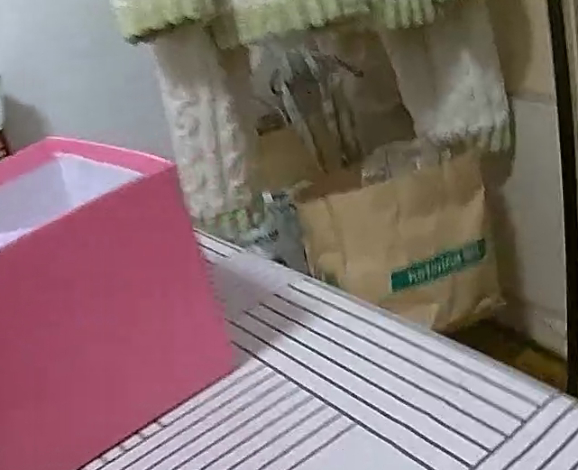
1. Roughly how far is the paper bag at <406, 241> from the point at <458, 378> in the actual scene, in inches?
~31.3 inches
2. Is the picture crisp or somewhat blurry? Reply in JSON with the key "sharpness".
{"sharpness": "somewhat blurry"}
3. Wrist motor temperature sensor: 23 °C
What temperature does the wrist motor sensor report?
The wrist motor sensor reports 23 °C.
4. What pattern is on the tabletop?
The tabletop is white with dark straight stripes running in different directions.
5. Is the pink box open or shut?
The pink box is open at the top.
